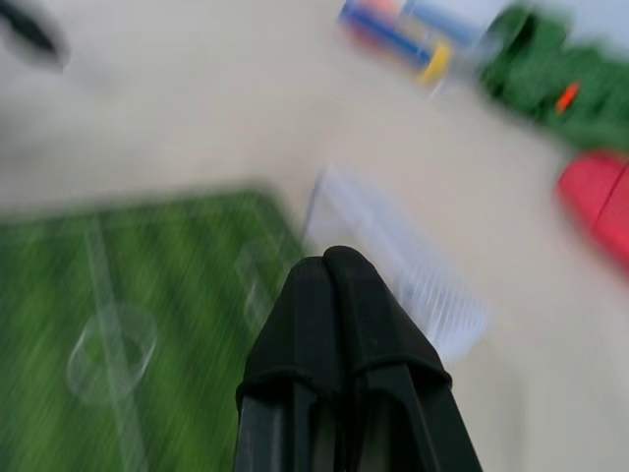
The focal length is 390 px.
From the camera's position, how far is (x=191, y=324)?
20.6cm

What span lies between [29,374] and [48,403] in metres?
0.02

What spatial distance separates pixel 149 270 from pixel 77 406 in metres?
0.08

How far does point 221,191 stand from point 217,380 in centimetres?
14.4

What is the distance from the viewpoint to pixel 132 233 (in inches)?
9.44

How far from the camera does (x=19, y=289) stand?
198 millimetres

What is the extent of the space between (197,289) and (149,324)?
32 millimetres

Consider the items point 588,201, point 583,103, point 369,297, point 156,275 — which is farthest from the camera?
point 583,103

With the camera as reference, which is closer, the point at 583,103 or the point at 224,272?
the point at 224,272

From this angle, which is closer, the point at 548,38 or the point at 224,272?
the point at 224,272

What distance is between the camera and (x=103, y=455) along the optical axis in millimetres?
156

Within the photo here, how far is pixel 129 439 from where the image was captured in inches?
6.40

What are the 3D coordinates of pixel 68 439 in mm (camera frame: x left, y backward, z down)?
(99, -158, 84)

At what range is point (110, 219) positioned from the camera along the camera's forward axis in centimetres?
24.4

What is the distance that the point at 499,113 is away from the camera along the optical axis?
514 mm

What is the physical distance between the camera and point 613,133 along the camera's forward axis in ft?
1.47

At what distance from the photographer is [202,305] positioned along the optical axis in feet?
0.71

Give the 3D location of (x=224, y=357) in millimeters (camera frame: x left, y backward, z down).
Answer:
(43, -197, 62)

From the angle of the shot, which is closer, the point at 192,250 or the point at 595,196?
the point at 192,250

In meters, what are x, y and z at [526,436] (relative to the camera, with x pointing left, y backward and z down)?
(-0.114, -0.201, 0.105)

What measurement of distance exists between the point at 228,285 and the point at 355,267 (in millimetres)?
163

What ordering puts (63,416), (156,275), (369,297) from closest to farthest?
(369,297) < (63,416) < (156,275)

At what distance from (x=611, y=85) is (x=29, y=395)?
0.62m
